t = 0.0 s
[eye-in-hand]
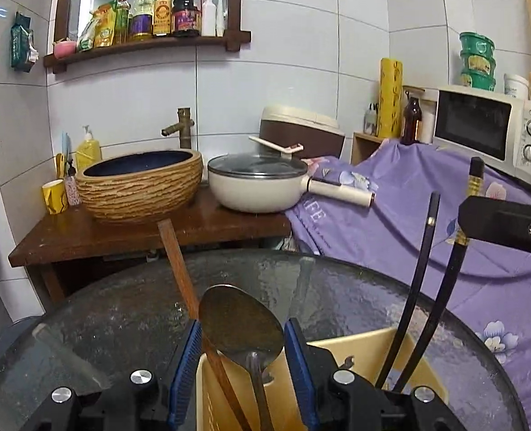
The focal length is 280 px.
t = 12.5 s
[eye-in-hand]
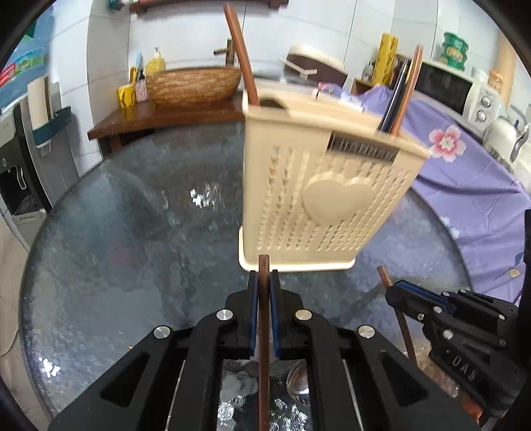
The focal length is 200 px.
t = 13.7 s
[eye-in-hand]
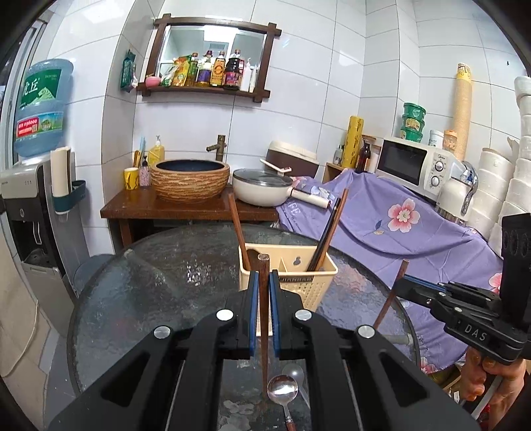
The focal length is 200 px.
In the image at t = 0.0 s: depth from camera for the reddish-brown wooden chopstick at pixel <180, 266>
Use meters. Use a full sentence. By my estimate, the reddish-brown wooden chopstick at pixel <180, 266> is 0.132 m from the camera.
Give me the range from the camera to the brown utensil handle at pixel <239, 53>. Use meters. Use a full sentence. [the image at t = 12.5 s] Relative to the camera, the brown utensil handle at pixel <239, 53> sits at a depth of 0.109 m.
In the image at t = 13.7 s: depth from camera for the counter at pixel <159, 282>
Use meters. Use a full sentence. From the lens, the counter at pixel <159, 282> is about 0.410 m away.
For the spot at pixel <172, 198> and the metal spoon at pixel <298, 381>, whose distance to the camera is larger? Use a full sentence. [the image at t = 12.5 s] Ranking the spot at pixel <172, 198> and the metal spoon at pixel <298, 381> by depth, the farther comes out as the spot at pixel <172, 198>.
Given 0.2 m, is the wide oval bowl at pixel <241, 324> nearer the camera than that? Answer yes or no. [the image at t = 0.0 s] yes
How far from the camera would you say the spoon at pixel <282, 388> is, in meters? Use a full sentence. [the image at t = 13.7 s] The z-distance from the camera to the spoon at pixel <282, 388> is 0.222 m.
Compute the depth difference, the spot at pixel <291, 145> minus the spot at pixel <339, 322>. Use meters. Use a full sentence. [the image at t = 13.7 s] The spot at pixel <291, 145> is more remote from the camera than the spot at pixel <339, 322> by 0.685 m.
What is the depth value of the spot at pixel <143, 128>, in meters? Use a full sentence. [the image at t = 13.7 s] From where the picture was taken, the spot at pixel <143, 128> is about 0.958 m away.
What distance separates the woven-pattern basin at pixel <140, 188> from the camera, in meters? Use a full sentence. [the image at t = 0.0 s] The estimated depth of the woven-pattern basin at pixel <140, 188> from the camera is 0.613 m.
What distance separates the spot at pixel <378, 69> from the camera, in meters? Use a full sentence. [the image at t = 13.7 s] The spot at pixel <378, 69> appears at a camera distance of 0.960 m.
